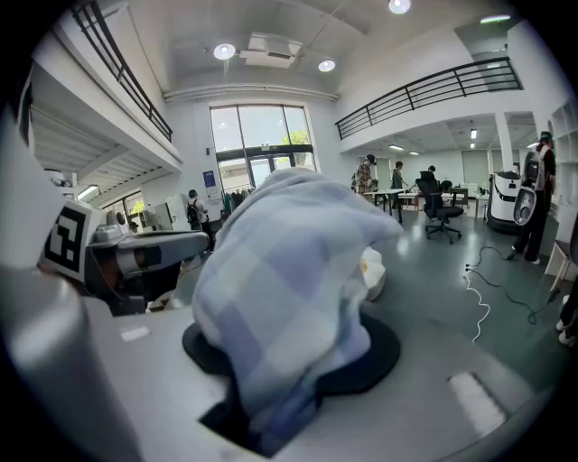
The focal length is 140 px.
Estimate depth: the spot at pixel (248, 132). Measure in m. approx. 3.785 m
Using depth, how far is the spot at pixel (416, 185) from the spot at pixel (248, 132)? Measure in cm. approx. 800.0 cm
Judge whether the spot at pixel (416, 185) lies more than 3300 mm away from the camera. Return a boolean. true
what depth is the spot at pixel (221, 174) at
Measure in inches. approx. 145.0 in
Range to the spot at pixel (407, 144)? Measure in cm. approx. 409.3 cm
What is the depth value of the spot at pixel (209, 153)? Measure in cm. approx. 323.4 cm
